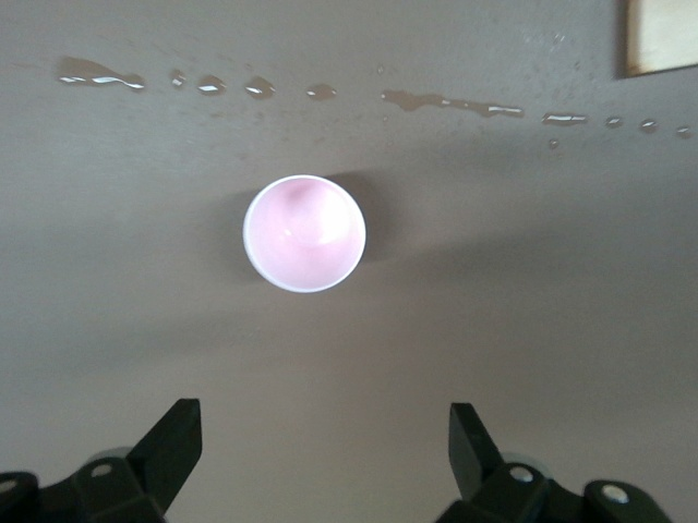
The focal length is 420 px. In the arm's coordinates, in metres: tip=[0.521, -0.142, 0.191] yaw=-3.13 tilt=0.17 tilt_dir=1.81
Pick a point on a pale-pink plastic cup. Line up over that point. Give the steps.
Pale-pink plastic cup: at (303, 229)
Going straight down, the gripper lands at: (331, 278)
Gap right in the picture ~ -0.021 m
Gap up in the picture ~ 0.044 m
Picture right, in the arm's axes = (cos(yaw), sin(yaw)) = (cos(-3.13), sin(-3.13)) = (-1.000, -0.012)
Picture up, in the arm's axes = (-sin(yaw), cos(yaw)) = (0.012, -1.000)
Move = gap right * picture right + gap up * picture up = -0.021 * (-1.000, -0.012) + 0.044 * (0.012, -1.000) = (0.022, -0.044) m
Goal = tip + move = (0.521, -0.142) + (0.022, -0.044) = (0.543, -0.186) m
Distance to move = sqrt(0.022**2 + (-0.044)**2) = 0.049 m
Lined up to begin with (within 0.02 m)? 0.049 >= 0.02, so no
